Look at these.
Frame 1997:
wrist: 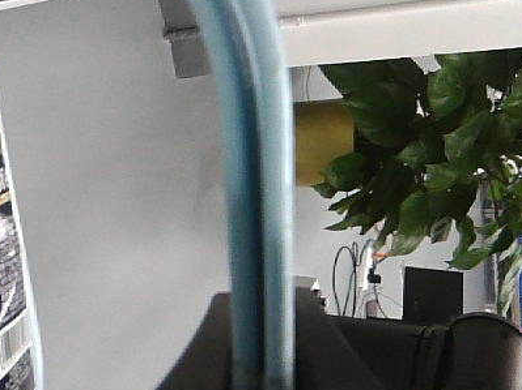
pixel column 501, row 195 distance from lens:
177 centimetres
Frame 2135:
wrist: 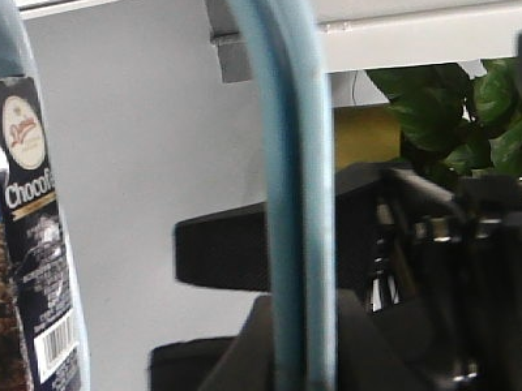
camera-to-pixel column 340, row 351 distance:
10 centimetres
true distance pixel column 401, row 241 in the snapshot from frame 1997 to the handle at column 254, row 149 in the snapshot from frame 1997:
165 centimetres
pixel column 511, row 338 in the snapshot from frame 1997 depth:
43 centimetres
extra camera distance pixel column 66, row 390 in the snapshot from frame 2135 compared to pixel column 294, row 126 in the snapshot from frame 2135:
15 centimetres
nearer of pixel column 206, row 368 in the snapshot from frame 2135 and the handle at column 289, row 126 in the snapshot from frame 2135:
the handle at column 289, row 126 in the snapshot from frame 2135
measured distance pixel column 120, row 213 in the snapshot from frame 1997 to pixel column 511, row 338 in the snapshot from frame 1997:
112 centimetres
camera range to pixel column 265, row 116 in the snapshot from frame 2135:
9 centimetres
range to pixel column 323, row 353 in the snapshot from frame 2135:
9 centimetres
